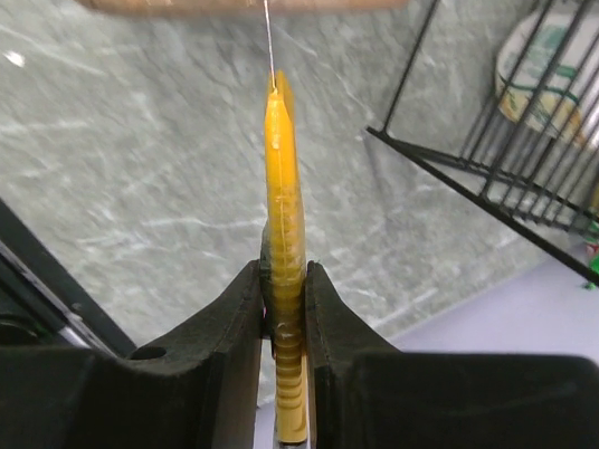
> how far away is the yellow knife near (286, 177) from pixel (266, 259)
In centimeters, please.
Close to 2.9 centimeters.
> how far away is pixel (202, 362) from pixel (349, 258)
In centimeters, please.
Close to 39.2 centimeters.
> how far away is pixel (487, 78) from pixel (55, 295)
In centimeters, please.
Close to 43.3 centimeters.
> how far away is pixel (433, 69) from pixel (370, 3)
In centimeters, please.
Close to 27.5 centimeters.
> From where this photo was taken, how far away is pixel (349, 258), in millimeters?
Approximately 452 millimeters.
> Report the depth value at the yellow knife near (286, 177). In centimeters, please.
The yellow knife near (286, 177) sits about 11.6 centimeters away.
